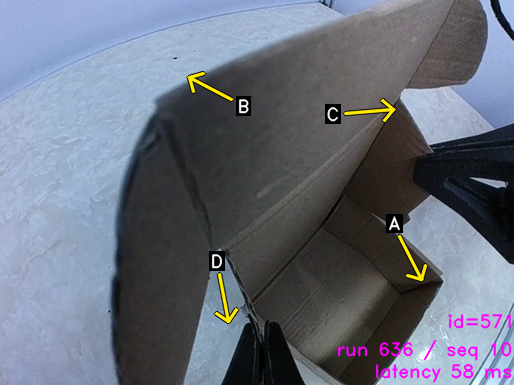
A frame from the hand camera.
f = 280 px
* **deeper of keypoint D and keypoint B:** keypoint B
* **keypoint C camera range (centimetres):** 11.7
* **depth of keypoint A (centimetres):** 19.7
